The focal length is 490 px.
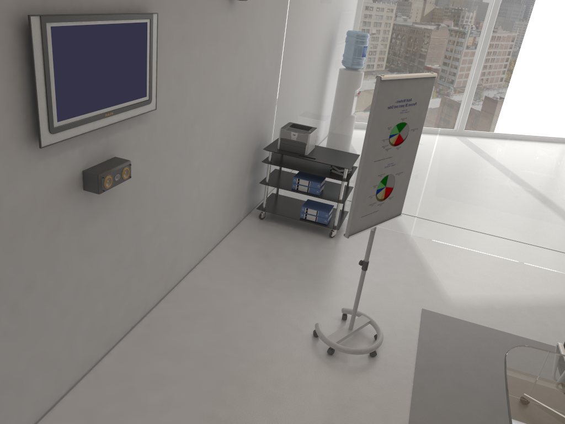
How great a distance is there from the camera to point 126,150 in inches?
121

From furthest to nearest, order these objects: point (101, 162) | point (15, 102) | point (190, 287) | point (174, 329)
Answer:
point (190, 287) > point (174, 329) > point (101, 162) > point (15, 102)

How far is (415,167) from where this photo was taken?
552 centimetres

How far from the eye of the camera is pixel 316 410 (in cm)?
323

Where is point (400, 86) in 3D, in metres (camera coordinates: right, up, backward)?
(0.73, 0.77, -3.01)

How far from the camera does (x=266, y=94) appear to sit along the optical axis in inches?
212

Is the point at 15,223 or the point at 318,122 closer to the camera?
the point at 15,223

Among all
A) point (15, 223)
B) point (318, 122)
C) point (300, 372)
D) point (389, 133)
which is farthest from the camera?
point (318, 122)

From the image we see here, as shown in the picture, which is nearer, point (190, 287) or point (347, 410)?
point (347, 410)

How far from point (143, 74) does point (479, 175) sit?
384cm

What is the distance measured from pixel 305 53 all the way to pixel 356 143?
3.81ft

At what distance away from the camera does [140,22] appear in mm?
2810

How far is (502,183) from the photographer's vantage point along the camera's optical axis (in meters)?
5.29

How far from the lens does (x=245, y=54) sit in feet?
14.9

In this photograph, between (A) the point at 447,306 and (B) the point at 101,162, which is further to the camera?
(A) the point at 447,306

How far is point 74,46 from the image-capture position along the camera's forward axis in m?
2.35

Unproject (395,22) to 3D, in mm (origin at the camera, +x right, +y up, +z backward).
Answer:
(1167, 1945, -5036)

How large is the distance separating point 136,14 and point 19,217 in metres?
1.28

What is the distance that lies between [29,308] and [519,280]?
4.62 metres

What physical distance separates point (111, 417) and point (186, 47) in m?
2.49

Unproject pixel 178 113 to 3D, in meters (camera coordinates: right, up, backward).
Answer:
(-0.77, 0.72, -3.60)

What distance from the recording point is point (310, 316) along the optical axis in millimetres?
4147

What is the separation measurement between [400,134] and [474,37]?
2.32 metres
